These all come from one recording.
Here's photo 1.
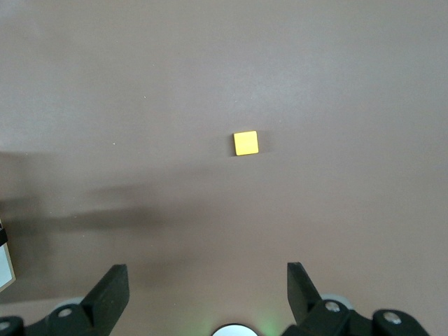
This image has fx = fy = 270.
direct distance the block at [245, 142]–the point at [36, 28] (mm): 551
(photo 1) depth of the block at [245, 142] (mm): 631
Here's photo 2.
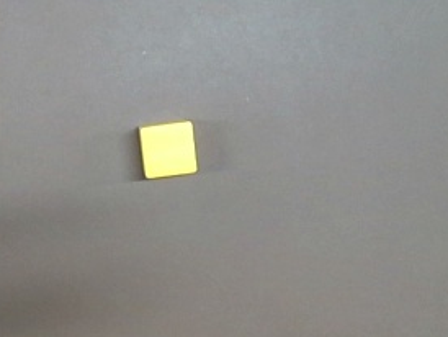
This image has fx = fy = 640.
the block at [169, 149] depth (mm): 633
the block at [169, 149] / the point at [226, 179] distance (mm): 76
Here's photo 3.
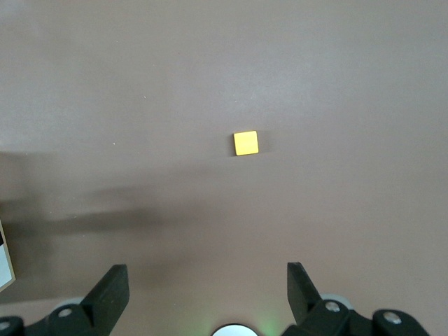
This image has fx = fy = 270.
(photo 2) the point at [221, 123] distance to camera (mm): 667
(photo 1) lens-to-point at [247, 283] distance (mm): 721
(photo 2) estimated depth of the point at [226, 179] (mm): 674
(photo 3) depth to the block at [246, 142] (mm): 631
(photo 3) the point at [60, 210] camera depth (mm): 694
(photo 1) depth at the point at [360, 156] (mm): 661
